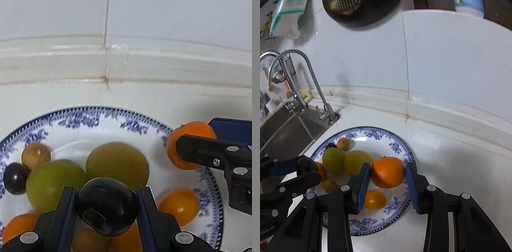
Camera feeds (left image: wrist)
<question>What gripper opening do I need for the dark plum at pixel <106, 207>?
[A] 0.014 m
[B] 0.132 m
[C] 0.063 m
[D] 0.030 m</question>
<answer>[D]</answer>
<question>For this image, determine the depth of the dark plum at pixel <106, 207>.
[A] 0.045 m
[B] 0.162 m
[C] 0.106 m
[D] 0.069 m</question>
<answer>[C]</answer>
